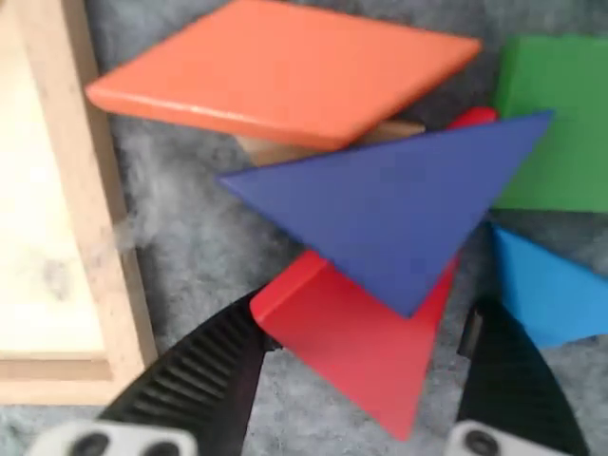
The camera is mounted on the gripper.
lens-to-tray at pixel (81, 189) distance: 97mm
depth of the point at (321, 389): 131mm
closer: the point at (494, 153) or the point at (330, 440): the point at (494, 153)
